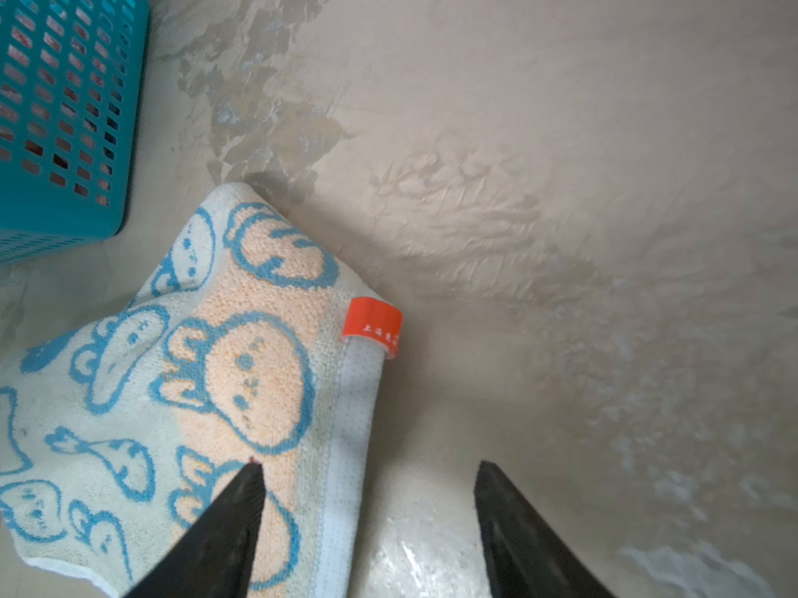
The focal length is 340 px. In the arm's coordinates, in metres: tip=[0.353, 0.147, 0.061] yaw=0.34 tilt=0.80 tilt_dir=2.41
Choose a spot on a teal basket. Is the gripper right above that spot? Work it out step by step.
Teal basket: pixel (21, 75)
Where the gripper would land: (416, 453)
Offset right in the picture ≈ -0.190 m
Offset up in the picture ≈ 0.176 m
Picture right, in the arm's axes = (cos(yaw), sin(yaw)) = (cos(0.34), sin(0.34)) = (0.943, 0.333)
Picture up, in the arm's axes = (-sin(yaw), cos(yaw)) = (-0.333, 0.943)
Move = offset right × picture right + offset up × picture up = -0.190 × (0.943, 0.333) + 0.176 × (-0.333, 0.943) = (-0.238, 0.103) m
New position = tip + move = (0.353, 0.147) + (-0.238, 0.103) = (0.115, 0.250) m
Distance to move = √((-0.238)² + 0.103²) = 0.259 m
Lined up (within 0.02 m)? 0.259 ≥ 0.02, so no
